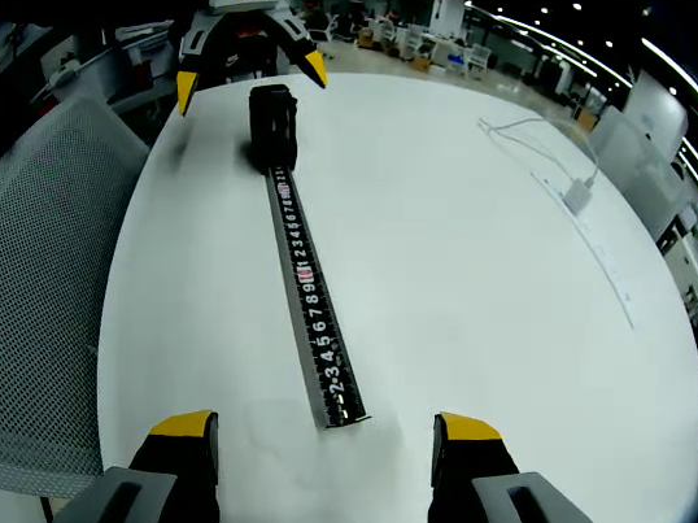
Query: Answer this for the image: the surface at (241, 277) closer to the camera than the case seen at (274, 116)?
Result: Yes.
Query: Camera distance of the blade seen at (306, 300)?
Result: 7.0 inches.
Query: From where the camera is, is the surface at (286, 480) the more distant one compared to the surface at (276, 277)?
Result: No.
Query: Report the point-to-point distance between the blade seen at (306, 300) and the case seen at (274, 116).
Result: 7.5 inches.
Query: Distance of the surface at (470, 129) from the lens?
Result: 15.2 inches.
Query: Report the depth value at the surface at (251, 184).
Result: 9.8 inches.
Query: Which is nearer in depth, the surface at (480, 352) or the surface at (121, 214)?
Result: The surface at (480, 352).
